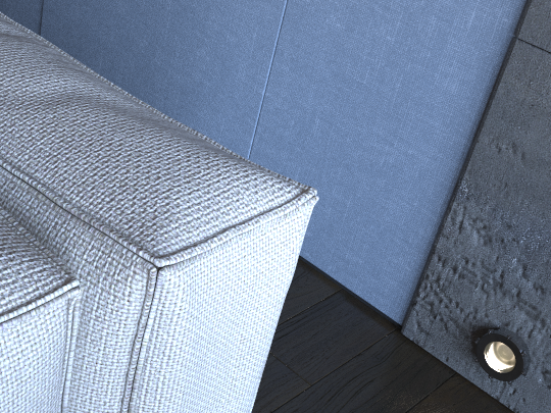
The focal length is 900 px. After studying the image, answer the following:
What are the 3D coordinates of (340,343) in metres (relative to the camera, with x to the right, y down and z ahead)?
(0.13, 0.27, 1.85)

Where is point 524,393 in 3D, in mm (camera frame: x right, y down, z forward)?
(464, 348, 1763)

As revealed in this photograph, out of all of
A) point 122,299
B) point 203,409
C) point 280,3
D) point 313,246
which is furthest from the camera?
point 313,246

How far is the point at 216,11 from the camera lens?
2002mm

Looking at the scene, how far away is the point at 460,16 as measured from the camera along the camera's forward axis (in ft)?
5.36

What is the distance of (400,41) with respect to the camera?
1726 mm

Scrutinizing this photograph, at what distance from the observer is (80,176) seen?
938mm

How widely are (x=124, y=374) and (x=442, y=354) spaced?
3.45ft

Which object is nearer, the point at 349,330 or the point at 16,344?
the point at 16,344

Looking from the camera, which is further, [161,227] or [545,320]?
[545,320]

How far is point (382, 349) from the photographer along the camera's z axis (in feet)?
6.13

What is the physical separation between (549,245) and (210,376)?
84 cm

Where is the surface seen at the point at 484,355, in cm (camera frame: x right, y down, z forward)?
(39, 28, 177)

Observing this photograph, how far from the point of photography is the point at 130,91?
2270mm

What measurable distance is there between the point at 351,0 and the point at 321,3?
0.24 feet

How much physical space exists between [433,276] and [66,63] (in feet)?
3.05

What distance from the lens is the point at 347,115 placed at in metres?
1.86

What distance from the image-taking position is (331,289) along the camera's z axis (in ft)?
6.56

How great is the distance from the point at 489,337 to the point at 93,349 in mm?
1022

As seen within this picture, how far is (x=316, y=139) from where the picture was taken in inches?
75.7

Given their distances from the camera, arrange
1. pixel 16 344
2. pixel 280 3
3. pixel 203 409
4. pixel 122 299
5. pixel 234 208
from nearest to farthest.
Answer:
pixel 16 344, pixel 122 299, pixel 234 208, pixel 203 409, pixel 280 3

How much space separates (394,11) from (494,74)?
23cm

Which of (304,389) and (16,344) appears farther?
(304,389)
